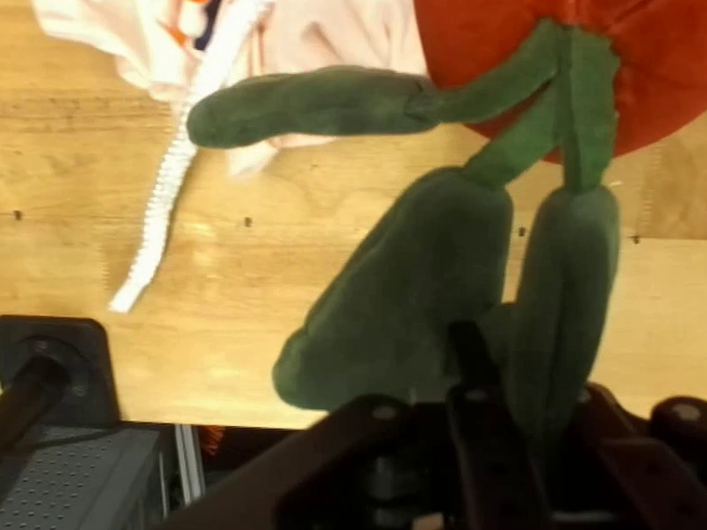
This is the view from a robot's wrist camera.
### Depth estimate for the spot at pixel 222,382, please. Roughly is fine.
Approx. 17 inches

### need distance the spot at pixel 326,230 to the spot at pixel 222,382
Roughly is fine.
Approx. 5 inches

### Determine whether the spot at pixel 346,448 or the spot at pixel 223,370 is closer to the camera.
The spot at pixel 346,448

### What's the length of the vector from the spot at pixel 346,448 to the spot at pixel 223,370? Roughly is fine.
Approx. 13 inches

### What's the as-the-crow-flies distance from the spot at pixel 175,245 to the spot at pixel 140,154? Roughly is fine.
Approx. 2 inches

